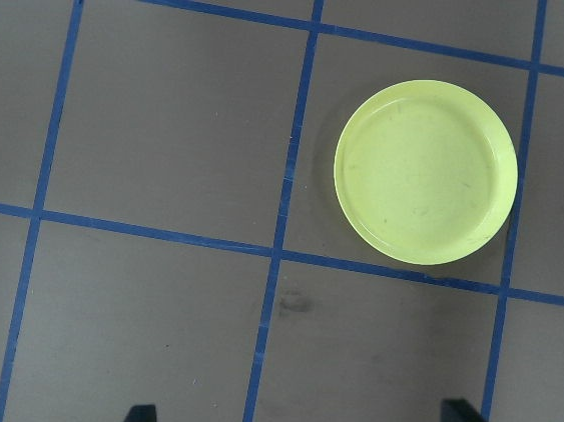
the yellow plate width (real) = 183 millimetres
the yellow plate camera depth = 474 millimetres
